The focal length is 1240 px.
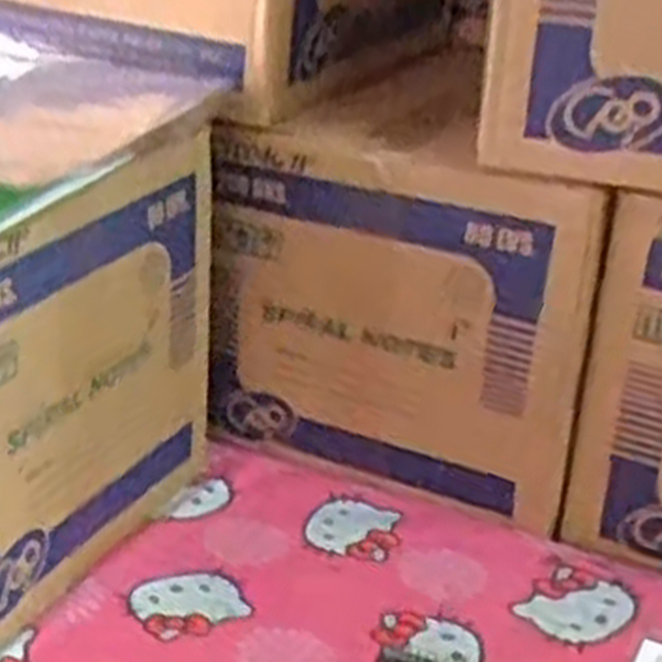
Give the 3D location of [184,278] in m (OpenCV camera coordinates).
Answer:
(-0.109, -0.039, 0.919)

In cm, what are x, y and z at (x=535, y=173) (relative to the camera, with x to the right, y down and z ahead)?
(13.5, -10.4, 86.3)

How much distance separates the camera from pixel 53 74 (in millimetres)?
990

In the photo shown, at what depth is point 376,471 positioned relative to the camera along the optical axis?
1.014m

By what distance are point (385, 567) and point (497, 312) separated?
0.203 meters

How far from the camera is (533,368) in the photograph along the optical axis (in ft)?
3.013

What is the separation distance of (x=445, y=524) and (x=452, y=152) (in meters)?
0.286

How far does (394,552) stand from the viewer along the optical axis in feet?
3.081

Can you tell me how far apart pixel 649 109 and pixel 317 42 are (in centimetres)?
27.5

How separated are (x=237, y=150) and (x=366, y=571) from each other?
0.330 metres

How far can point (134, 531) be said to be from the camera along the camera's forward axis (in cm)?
94.4

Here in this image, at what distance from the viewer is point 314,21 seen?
961 millimetres

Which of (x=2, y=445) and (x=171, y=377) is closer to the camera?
(x=2, y=445)

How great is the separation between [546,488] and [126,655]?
345mm

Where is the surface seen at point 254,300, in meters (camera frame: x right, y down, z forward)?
(-0.062, -0.024, 1.001)

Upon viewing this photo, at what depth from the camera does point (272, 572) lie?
0.900 metres

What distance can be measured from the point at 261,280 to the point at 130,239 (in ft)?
0.571

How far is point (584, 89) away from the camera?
0.820m

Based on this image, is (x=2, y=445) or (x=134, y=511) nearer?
(x=2, y=445)

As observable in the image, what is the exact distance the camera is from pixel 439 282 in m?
0.925
